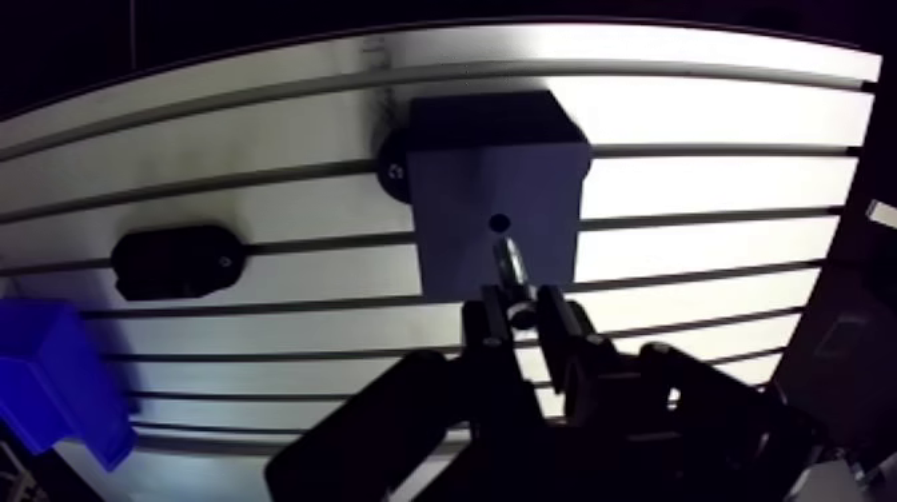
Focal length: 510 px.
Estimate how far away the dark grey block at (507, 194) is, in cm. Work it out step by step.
True size ≈ 7.2 cm
Opposite edges: (413, 200), (579, 190)
Size in pixels = √((579 - 413)² + (200 - 190)²) = 166 px
Distance = focal length × true size / size in pixels = 510 × 7.2 / 166 = 22.1 cm
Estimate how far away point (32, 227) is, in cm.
30.3
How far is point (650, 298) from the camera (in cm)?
34.4
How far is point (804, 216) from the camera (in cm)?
30.3
